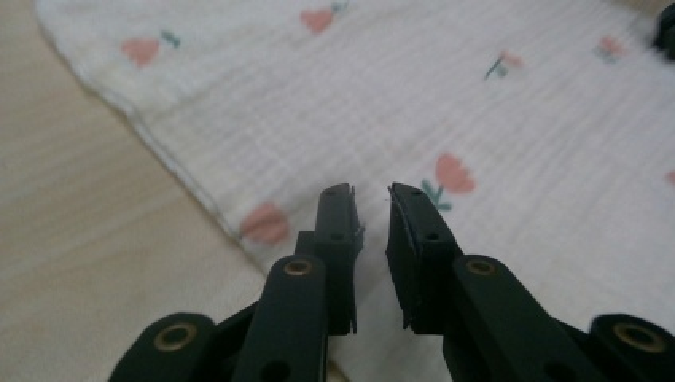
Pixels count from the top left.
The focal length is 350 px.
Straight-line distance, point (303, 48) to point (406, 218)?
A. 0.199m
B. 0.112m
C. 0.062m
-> B
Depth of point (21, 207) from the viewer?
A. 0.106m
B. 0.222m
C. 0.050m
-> A
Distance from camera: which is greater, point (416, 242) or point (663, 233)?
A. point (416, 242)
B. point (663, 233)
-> B
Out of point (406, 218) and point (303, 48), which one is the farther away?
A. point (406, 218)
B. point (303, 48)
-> B
